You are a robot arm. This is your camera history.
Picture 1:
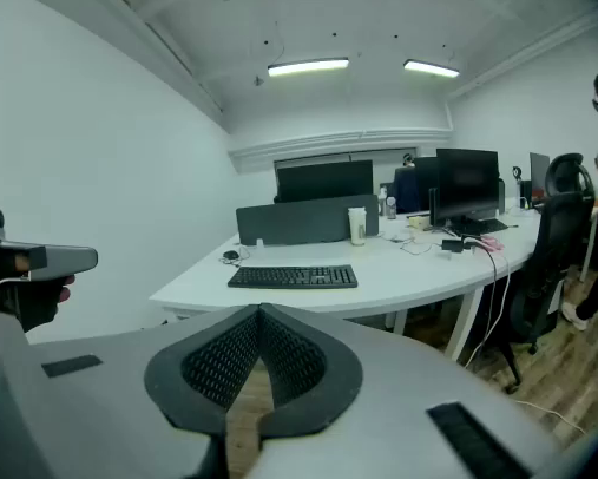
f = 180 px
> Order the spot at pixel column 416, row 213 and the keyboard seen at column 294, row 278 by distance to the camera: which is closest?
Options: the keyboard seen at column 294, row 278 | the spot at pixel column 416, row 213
the keyboard seen at column 294, row 278
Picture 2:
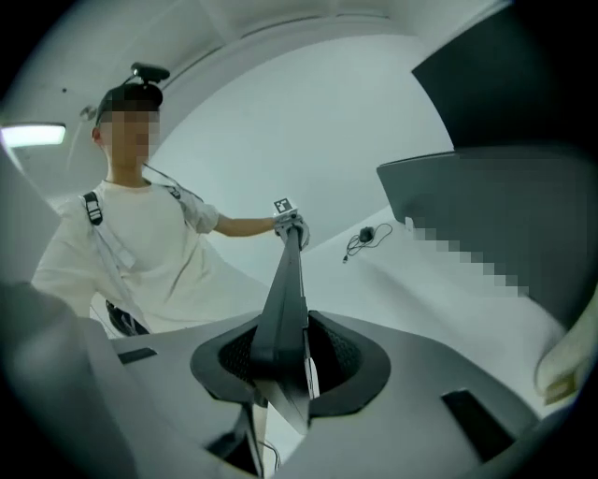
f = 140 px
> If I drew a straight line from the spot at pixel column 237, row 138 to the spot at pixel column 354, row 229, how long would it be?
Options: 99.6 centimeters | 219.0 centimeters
99.6 centimeters
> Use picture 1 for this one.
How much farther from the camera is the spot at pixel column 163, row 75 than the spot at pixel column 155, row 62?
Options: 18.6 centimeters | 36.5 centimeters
18.6 centimeters
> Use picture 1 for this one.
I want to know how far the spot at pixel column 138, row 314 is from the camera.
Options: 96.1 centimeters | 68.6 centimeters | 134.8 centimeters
96.1 centimeters
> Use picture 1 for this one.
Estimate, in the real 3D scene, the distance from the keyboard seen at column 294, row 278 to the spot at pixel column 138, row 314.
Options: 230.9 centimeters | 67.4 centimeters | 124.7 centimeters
124.7 centimeters
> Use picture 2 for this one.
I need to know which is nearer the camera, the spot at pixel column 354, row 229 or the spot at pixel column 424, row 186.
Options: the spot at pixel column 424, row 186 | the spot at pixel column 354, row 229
the spot at pixel column 424, row 186
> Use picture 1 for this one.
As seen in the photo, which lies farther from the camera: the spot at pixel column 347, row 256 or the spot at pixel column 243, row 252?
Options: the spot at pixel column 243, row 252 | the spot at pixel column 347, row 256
the spot at pixel column 243, row 252
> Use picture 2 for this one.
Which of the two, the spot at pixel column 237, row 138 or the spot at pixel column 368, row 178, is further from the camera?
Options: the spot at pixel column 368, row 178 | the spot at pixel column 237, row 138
the spot at pixel column 368, row 178
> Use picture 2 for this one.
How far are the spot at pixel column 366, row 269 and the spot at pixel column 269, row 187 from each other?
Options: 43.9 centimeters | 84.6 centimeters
84.6 centimeters
